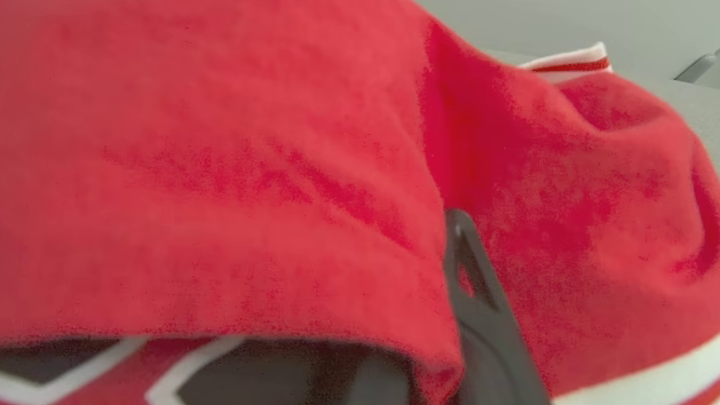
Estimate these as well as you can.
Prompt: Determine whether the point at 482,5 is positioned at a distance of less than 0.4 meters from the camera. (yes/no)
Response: No.

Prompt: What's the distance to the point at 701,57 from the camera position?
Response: Approx. 931 millimeters.

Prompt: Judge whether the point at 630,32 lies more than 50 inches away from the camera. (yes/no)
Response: No.

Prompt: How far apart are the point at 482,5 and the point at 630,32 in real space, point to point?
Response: Approx. 301 millimeters.

